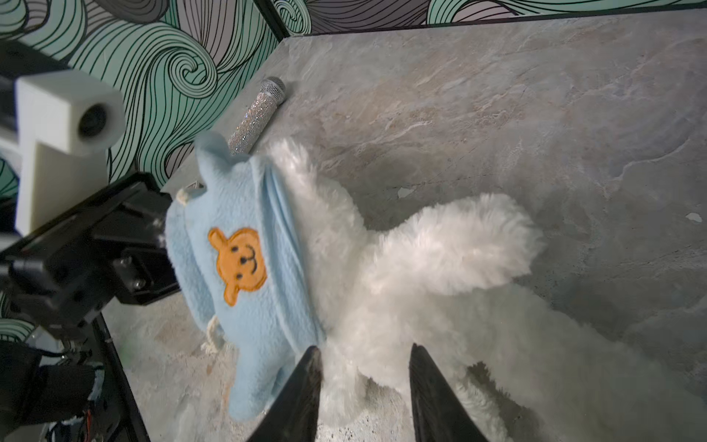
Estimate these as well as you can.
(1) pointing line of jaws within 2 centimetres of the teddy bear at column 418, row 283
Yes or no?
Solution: No
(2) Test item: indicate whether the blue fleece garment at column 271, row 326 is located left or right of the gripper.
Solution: left
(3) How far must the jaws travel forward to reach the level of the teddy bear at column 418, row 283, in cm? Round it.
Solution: 5
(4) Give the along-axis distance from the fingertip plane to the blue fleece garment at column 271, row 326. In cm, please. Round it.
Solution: 4
